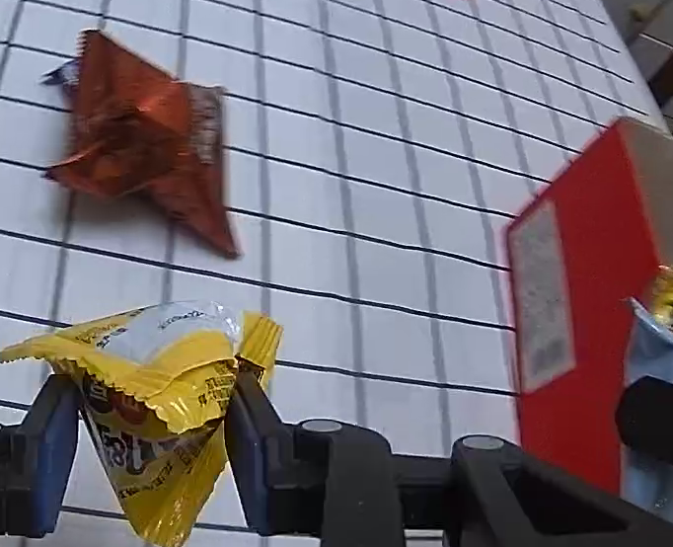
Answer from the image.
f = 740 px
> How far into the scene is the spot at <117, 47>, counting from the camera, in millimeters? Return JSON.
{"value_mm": 309}
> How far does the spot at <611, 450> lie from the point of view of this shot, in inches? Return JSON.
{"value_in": 12.3}
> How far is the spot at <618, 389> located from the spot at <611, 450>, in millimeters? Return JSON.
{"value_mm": 27}
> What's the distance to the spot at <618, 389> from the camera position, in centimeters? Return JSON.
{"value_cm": 32.0}
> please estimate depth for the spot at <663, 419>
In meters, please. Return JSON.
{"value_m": 0.172}
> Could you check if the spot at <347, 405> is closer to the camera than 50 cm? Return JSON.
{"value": true}
